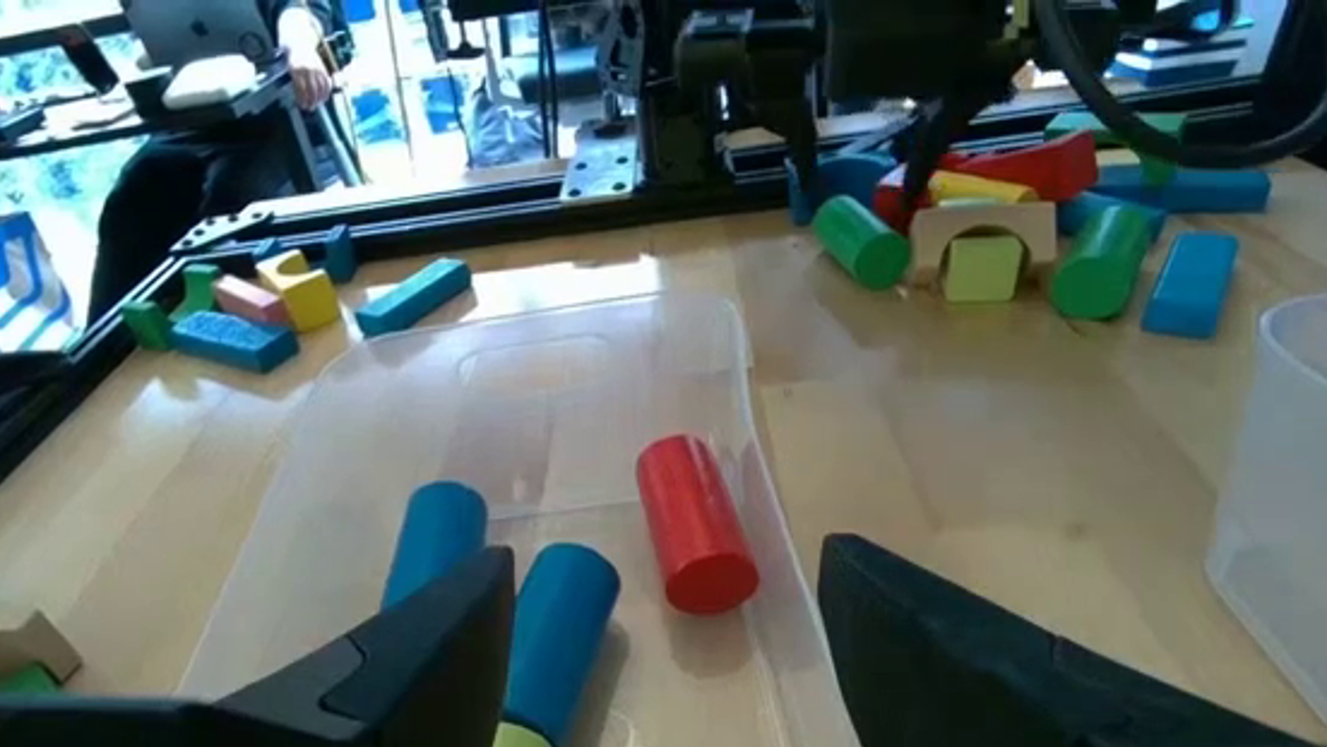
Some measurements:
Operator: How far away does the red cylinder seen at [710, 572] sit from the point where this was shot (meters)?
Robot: Close to 0.236 m.
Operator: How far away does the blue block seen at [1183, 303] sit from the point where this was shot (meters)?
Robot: Close to 0.326 m.
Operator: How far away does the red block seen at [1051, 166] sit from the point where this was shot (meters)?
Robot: Close to 0.406 m.
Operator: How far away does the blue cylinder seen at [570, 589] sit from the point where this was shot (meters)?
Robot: Close to 0.231 m.
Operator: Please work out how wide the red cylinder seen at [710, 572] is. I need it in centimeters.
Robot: About 2.8 cm across.
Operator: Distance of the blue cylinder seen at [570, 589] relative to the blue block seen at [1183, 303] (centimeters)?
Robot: My estimate is 29.5 cm.
